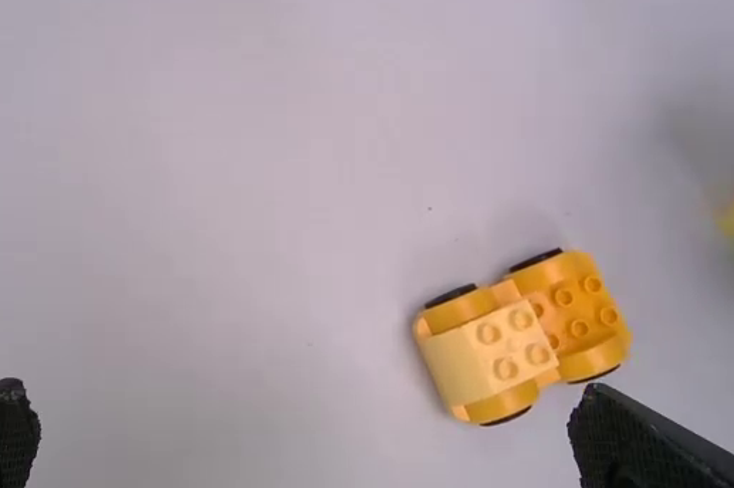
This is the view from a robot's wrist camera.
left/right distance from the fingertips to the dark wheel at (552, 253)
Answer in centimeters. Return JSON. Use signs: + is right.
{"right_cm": 12.5}

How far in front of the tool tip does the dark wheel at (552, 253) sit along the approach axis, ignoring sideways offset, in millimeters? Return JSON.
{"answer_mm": 166}

